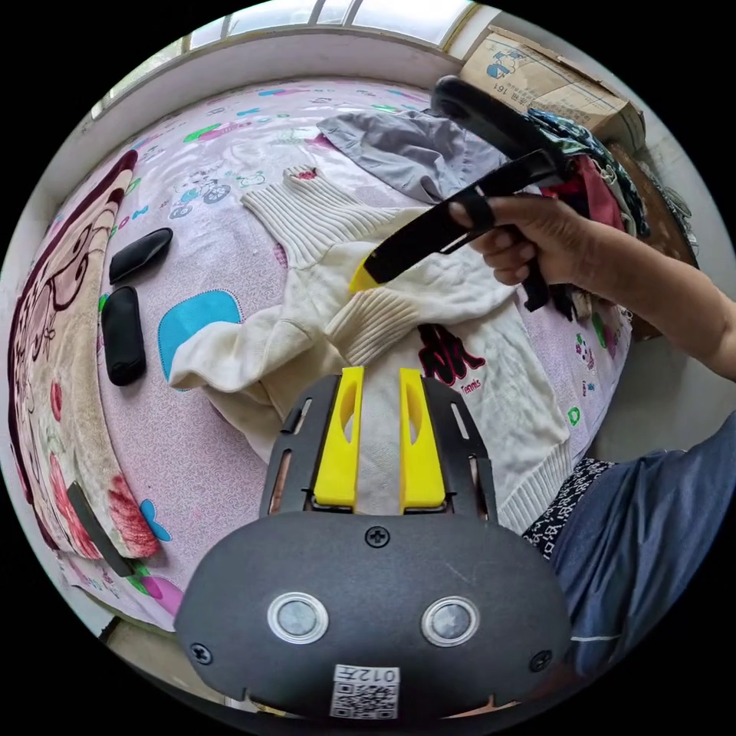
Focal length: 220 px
[request] Depth reading at the surface at (314, 257), in centimetres? Round it.
[reply] 26 cm
[request] Tell me if the surface at (388, 481) is beyond 12 cm from the camera. (Y/N)
[reply] Y
[request] Would the surface at (301, 261) be more than 50 cm from the camera in this shot? (Y/N)
[reply] N
[request] Which would the camera see as farther away: the surface at (327, 517) or the surface at (279, 193)?
[reply] The surface at (279, 193)
[request] Along the viewing direction, how far away is the surface at (323, 475), in centimetres? Round it.
[reply] 7 cm
[request] What distance separates the surface at (339, 461) from the camera, in centimetres? Round it.
[reply] 7 cm
